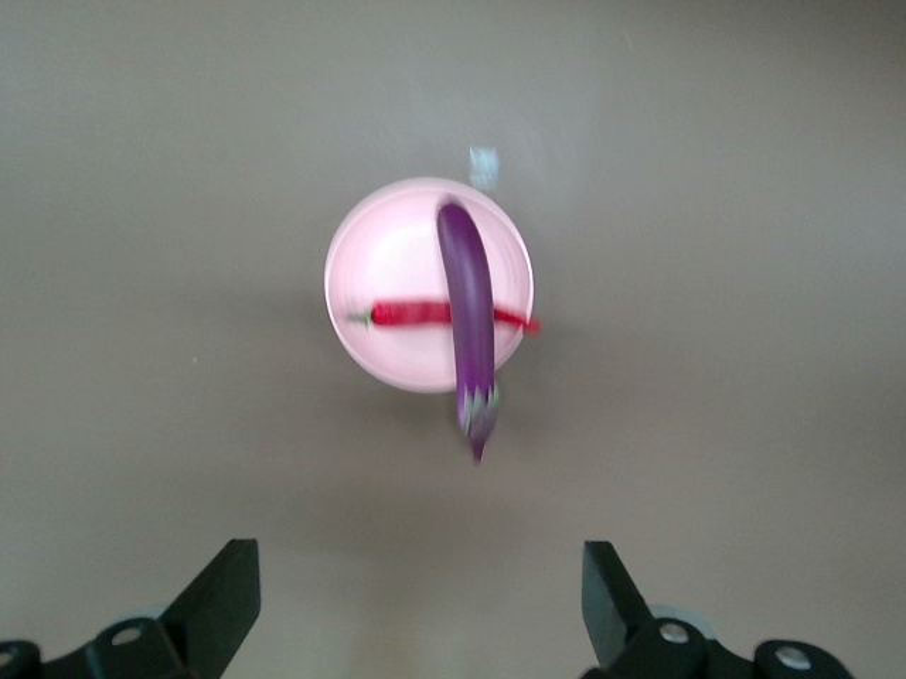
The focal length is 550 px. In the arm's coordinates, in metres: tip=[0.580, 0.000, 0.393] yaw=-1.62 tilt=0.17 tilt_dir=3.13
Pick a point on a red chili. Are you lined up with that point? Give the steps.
Red chili: pixel (419, 311)
Going straight down, the gripper lands at: (443, 308)
Offset right in the picture ~ -0.023 m
Offset up in the picture ~ -0.003 m
Picture right, in the arm's axes = (cos(yaw), sin(yaw)) = (cos(-1.62), sin(-1.62)) = (-0.049, -0.999)
Picture up, in the arm's axes = (-sin(yaw), cos(yaw)) = (0.999, -0.049)
Move = offset right * picture right + offset up * picture up = -0.023 * (-0.049, -0.999) + (-0.003) * (0.999, -0.049) = (-0.002, 0.023) m
New position = tip + move = (0.580, 0.000) + (-0.002, 0.023) = (0.578, 0.023) m
Length of the move = sqrt((-0.002)**2 + 0.023**2) = 0.023 m
Lined up (within 0.02 m)? 0.023 >= 0.02, so no
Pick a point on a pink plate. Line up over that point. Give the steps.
Pink plate: pixel (385, 251)
Going straight down, the gripper lands at: (443, 308)
Offset right in the picture ~ -0.054 m
Offset up in the picture ~ 0.055 m
Picture right, in the arm's axes = (cos(yaw), sin(yaw)) = (cos(-1.62), sin(-1.62)) = (-0.049, -0.999)
Picture up, in the arm's axes = (-sin(yaw), cos(yaw)) = (0.999, -0.049)
Move = offset right * picture right + offset up * picture up = -0.054 * (-0.049, -0.999) + 0.055 * (0.999, -0.049) = (0.058, 0.051) m
New position = tip + move = (0.580, 0.000) + (0.058, 0.051) = (0.638, 0.051) m
Length of the move = sqrt(0.058**2 + 0.051**2) = 0.077 m
Lined up before moving (within 0.02 m)? 0.077 >= 0.02, so no
